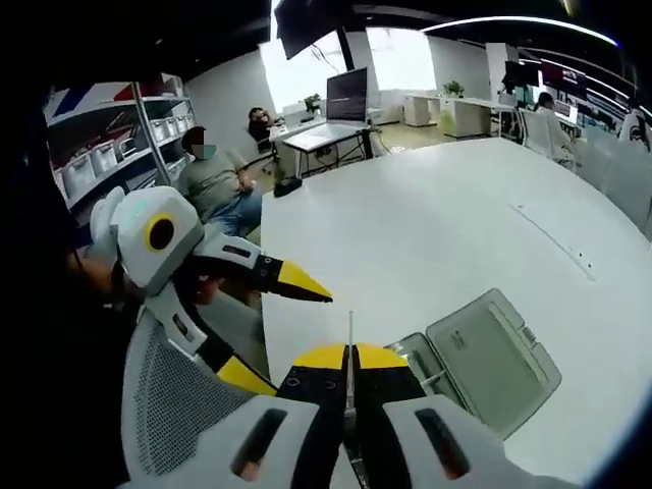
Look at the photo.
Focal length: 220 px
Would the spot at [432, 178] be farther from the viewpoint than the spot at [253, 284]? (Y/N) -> Y
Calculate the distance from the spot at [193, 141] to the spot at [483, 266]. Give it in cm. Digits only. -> 172.7
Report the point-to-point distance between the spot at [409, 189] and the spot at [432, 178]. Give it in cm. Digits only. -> 9.8
